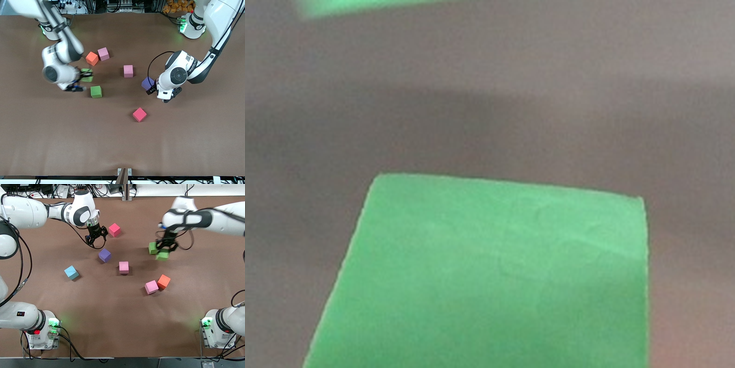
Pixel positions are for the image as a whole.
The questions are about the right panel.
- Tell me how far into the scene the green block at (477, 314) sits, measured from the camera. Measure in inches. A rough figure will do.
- ~5 in
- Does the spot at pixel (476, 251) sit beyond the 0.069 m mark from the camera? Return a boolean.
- true
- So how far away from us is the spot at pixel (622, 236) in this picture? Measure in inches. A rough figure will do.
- ~5 in
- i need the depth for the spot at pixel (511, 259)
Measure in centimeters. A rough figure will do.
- ~14 cm
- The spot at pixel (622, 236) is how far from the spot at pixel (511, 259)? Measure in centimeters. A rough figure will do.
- ~2 cm
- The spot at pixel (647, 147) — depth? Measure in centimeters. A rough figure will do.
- ~24 cm
